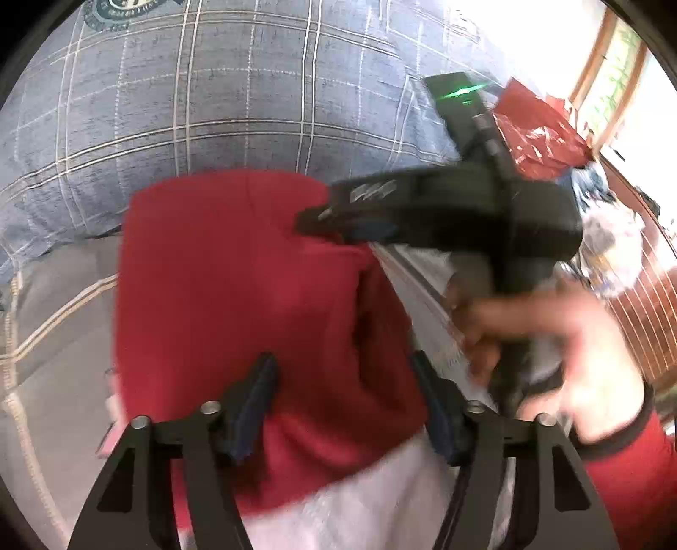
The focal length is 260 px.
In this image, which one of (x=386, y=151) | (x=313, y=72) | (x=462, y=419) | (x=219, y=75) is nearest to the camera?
(x=462, y=419)

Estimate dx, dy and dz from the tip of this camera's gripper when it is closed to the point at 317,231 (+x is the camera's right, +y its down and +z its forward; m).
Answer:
(-0.012, -0.062, 0.000)

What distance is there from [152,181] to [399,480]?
0.373 m

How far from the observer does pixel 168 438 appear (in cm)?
6.0

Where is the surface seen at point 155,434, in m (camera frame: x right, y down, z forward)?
(-0.062, 0.050, 0.061)

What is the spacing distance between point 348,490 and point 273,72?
0.408m

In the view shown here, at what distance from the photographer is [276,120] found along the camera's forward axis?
270 mm

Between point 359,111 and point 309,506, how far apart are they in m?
0.433

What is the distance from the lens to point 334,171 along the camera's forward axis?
0.354 metres

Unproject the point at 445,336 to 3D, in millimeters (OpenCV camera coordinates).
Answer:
(94, 45, 219)

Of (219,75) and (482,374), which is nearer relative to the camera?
(482,374)

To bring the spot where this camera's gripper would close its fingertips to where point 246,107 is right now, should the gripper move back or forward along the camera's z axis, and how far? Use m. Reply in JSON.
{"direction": "forward", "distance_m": 0.110}

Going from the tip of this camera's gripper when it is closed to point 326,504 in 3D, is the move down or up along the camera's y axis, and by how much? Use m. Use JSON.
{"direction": "down", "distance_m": 0.102}

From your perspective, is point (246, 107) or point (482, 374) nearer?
point (482, 374)

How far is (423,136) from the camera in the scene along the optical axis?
39.0cm

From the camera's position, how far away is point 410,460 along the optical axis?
0.145 meters

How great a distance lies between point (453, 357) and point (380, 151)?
318 millimetres

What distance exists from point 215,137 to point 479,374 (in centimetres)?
33.3

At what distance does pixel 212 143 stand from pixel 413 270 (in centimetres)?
27.0

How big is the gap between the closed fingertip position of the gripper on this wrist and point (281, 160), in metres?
0.276

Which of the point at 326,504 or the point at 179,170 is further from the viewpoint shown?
the point at 179,170

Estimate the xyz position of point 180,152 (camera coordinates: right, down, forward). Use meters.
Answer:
(-0.182, -0.152, 0.229)

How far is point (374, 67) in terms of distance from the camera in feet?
0.921

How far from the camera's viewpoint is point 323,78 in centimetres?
26.3

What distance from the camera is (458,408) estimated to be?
80 millimetres

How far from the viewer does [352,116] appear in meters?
0.314

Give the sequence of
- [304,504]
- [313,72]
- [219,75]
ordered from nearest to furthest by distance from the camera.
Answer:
[304,504]
[219,75]
[313,72]
